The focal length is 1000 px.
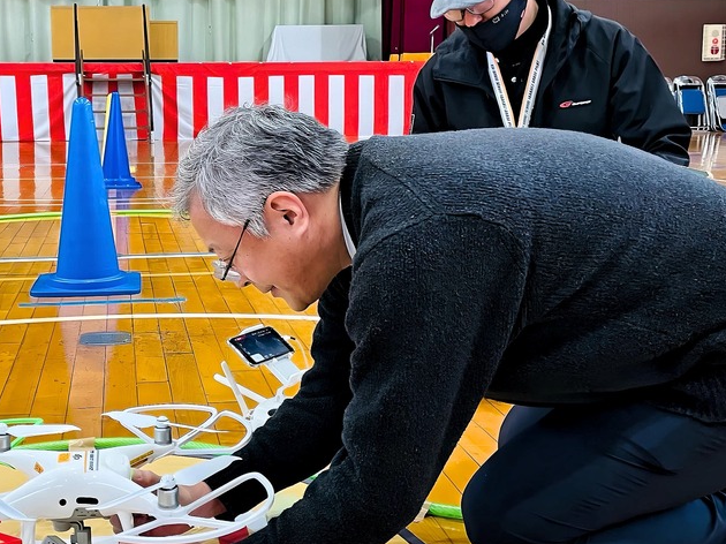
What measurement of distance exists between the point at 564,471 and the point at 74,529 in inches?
32.0

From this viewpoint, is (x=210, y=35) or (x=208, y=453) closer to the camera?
(x=208, y=453)

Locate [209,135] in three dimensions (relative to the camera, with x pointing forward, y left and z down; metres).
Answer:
(1.38, 0.22, -0.19)

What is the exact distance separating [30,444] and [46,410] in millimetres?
236

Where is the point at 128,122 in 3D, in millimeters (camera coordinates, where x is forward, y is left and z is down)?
(12167, 2903, -1851)

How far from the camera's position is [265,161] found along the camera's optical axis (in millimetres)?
1341

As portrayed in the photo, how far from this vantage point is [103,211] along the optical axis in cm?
395

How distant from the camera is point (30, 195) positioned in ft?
22.3

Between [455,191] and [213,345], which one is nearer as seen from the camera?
[455,191]

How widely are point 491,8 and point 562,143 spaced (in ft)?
3.84

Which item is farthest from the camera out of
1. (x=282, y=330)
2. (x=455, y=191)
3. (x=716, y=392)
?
(x=282, y=330)

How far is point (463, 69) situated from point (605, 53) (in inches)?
14.4

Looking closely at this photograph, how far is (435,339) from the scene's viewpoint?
1.28 meters

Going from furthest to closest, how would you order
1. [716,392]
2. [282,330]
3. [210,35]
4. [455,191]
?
1. [210,35]
2. [282,330]
3. [716,392]
4. [455,191]

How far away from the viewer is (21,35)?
1495 centimetres

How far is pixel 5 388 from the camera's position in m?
2.70

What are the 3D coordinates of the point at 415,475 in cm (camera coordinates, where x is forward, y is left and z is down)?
(134, -7, 27)

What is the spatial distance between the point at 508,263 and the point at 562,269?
102 mm

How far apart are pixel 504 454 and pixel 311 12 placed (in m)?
14.7

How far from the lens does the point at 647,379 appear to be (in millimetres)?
1613

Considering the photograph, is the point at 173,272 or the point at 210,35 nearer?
the point at 173,272

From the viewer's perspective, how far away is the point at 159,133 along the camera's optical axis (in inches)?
479

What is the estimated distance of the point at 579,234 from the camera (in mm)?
1405
